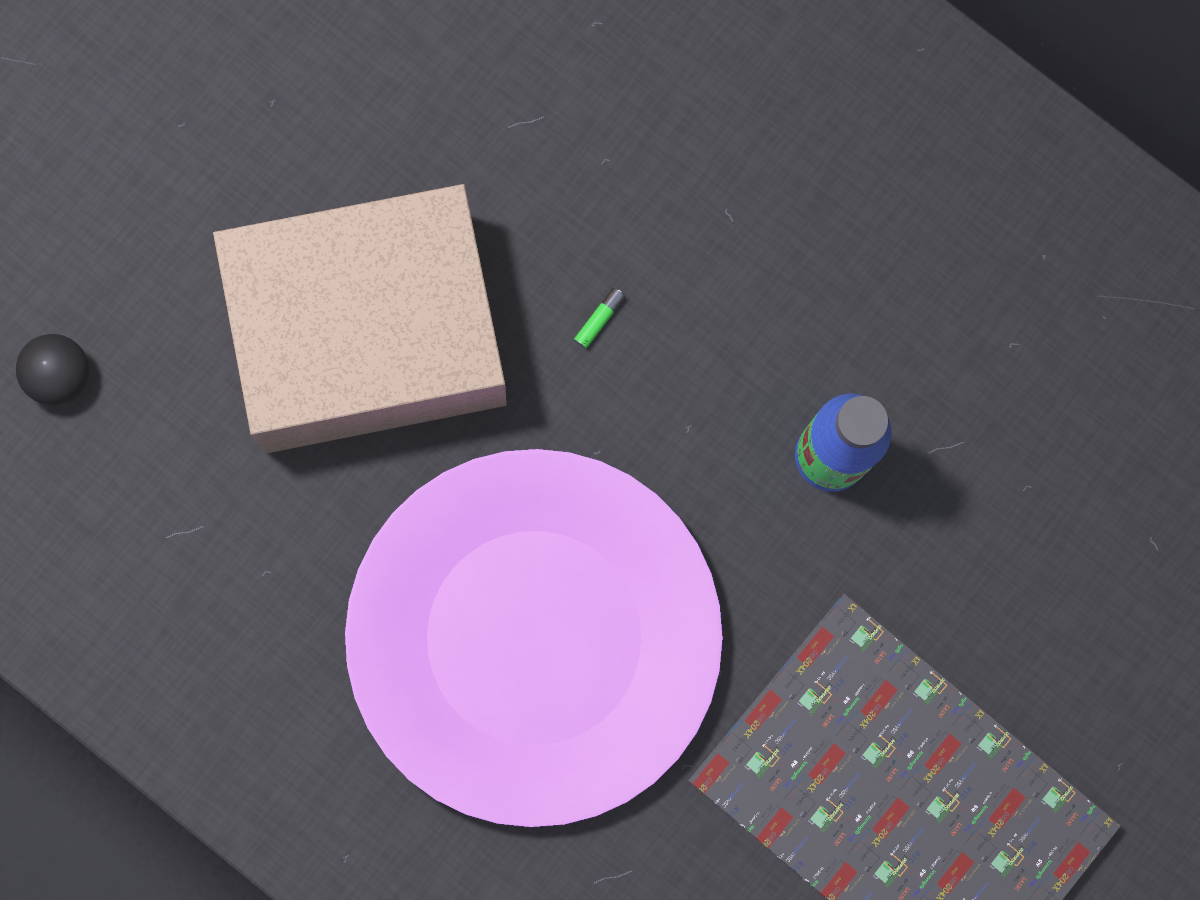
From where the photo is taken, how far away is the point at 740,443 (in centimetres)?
142.5

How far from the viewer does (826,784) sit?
1.380 metres

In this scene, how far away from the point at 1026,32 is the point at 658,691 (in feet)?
1.739

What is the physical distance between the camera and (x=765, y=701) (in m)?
1.387

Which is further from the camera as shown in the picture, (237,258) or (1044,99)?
(1044,99)

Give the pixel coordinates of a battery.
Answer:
[599, 318]

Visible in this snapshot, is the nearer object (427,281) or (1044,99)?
(427,281)

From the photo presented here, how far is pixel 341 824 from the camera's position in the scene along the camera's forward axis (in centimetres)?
137.9

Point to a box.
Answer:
(360, 319)

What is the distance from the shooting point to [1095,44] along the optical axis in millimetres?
1446

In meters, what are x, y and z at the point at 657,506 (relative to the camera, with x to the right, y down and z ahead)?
(0.037, 0.037, 1.396)

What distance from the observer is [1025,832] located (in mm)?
1380

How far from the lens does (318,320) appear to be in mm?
1349

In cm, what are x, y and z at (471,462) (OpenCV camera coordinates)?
(-8.3, 0.8, 139.6)

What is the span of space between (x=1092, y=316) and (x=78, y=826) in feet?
4.312

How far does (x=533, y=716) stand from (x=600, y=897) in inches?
4.84

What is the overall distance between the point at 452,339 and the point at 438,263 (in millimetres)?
50

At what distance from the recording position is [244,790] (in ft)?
4.529
